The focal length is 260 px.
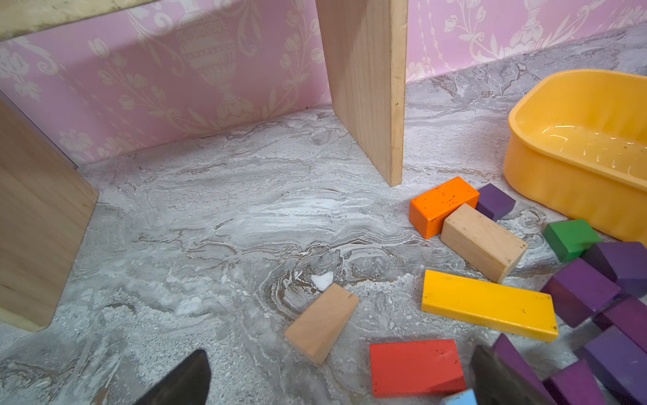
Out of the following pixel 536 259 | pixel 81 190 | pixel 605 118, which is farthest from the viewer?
pixel 81 190

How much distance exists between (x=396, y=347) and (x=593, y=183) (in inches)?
7.89

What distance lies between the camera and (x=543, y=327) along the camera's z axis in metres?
0.173

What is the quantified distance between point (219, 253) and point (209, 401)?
5.12 inches

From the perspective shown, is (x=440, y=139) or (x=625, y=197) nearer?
(x=625, y=197)

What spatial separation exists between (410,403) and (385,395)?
2.1 cm

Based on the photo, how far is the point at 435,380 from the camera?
0.547 ft

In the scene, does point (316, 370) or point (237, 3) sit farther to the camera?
point (237, 3)

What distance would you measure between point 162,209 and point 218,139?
14.8cm

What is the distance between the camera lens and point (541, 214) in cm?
24.6

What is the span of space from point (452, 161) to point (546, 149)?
109 millimetres

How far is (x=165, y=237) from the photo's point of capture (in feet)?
1.072

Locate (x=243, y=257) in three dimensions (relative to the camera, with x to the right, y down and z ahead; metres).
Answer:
(-0.082, 0.054, 0.283)

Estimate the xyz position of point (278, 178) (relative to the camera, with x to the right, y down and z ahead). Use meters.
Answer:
(-0.058, -0.030, 0.359)

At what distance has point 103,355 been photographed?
0.798 ft

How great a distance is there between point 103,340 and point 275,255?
0.546 feet

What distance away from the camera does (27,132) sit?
13.21 inches

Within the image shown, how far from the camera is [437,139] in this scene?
0.350m

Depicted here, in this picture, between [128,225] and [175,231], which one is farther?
[128,225]

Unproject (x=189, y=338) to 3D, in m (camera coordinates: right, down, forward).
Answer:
(-0.115, 0.111, 0.238)

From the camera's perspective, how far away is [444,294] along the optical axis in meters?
0.201

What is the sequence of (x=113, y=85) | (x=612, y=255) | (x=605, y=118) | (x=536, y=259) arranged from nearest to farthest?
(x=612, y=255) → (x=536, y=259) → (x=605, y=118) → (x=113, y=85)

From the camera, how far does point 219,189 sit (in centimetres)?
36.8
